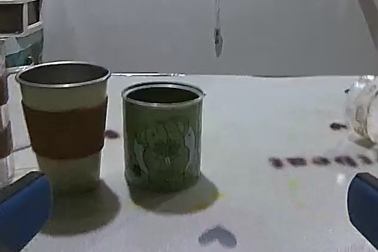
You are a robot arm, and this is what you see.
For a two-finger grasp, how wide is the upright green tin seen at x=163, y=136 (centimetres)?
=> 6.8cm
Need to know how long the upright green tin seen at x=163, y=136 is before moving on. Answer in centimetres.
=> 10.4cm
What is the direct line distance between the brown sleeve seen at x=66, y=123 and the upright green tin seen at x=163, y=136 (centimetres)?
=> 8.2cm
